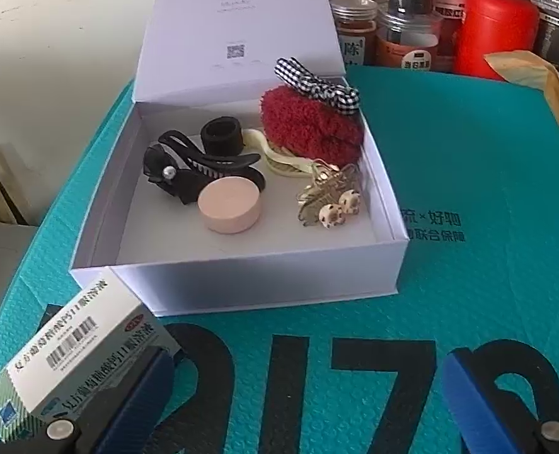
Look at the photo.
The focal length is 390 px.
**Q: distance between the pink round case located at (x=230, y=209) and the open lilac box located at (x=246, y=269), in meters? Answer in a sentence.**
The estimated distance from the open lilac box located at (x=246, y=269) to the pink round case located at (x=230, y=209) is 0.082 metres.

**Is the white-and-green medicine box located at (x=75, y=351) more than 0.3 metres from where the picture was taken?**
no

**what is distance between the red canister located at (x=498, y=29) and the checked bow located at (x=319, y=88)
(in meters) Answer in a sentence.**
The direct distance between the red canister located at (x=498, y=29) and the checked bow located at (x=319, y=88) works out to 0.262 metres.

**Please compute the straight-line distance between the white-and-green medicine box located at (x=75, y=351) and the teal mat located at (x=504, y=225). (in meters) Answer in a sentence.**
The Euclidean distance from the white-and-green medicine box located at (x=75, y=351) to the teal mat located at (x=504, y=225) measures 0.345 metres.

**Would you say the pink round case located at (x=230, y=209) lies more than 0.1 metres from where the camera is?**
yes

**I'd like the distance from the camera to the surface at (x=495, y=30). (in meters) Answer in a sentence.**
The surface at (x=495, y=30) sits 0.380 metres from the camera.

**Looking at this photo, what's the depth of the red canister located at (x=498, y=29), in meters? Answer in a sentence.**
Along the camera's viewing axis, the red canister located at (x=498, y=29) is 0.377 metres out.

